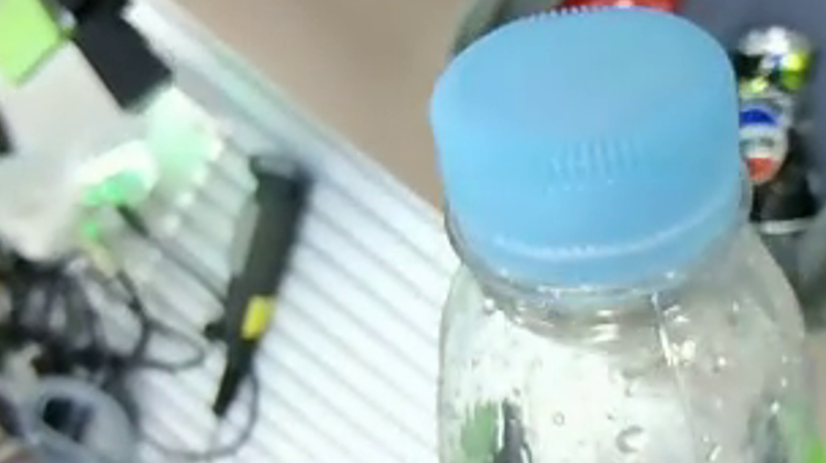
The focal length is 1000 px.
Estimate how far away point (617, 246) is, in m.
0.092
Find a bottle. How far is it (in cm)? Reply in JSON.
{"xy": [628, 426], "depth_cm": 10.2}
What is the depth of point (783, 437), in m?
0.110
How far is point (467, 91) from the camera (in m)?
0.097
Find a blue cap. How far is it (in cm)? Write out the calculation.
Location: (584, 126)
Opposite edges: (439, 165), (737, 133)
Span in pixels = sqrt((737 - 439)**2 + (165 - 133)**2) = 300 px
Physical span ~ 2.9 cm
Depth = focal length * physical span / span in pixels = 1000 * 2.9 / 300 = 9.7 cm
